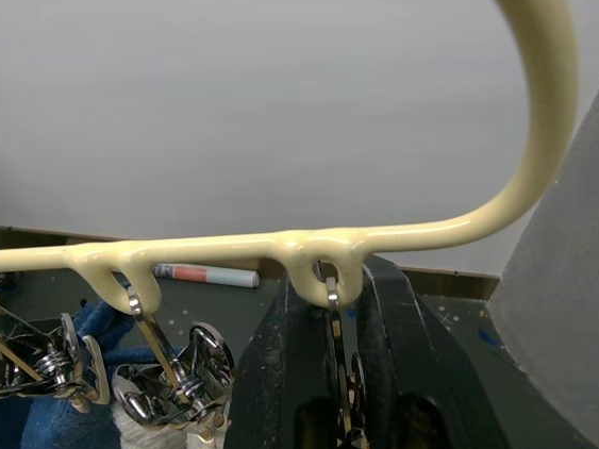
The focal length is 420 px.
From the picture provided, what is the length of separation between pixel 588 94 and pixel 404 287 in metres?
0.866

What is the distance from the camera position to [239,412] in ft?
0.200

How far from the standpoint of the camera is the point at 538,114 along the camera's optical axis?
0.224 feet

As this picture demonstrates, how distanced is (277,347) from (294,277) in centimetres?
1.3

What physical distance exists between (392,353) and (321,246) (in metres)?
0.021

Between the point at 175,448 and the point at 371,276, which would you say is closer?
the point at 371,276

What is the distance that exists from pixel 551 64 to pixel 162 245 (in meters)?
0.072

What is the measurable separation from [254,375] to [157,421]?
0.060 metres

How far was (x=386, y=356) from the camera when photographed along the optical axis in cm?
6.6

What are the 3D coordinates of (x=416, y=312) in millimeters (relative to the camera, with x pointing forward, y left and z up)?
(73, -20, -15)

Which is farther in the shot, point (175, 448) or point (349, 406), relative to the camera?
point (175, 448)

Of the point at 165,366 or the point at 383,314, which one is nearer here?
the point at 383,314

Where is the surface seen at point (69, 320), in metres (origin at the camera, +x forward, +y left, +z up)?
(0.115, 0.063, -0.027)

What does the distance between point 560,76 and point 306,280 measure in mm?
52

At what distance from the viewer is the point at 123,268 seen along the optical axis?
0.260 feet

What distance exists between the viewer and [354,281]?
76 millimetres

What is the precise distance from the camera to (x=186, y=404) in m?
0.107

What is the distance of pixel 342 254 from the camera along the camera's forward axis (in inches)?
2.92

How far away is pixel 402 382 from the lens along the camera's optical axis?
0.061 metres

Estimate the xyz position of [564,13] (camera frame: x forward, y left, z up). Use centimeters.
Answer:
(6.1, -3.9, 3.1)

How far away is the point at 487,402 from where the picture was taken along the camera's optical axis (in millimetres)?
61
